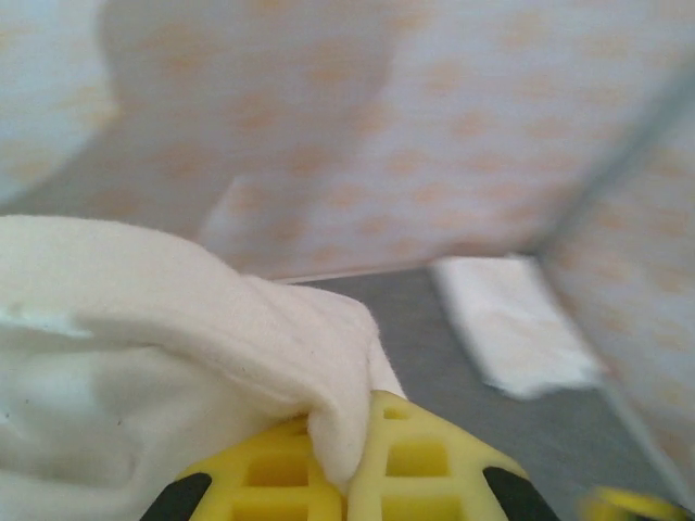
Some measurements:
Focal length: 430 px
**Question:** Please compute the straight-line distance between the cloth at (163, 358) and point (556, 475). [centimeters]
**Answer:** Roughly 68.9 centimeters in a straight line.

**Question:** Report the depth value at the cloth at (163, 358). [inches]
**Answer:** I'd estimate 2.9 inches.

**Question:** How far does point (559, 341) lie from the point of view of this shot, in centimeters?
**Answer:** Depth: 73.0 centimeters.

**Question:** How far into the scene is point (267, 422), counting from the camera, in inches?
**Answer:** Its depth is about 3.1 inches.

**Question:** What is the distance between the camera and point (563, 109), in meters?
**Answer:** Roughly 0.604 meters.

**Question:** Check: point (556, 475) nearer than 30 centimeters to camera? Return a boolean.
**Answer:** False

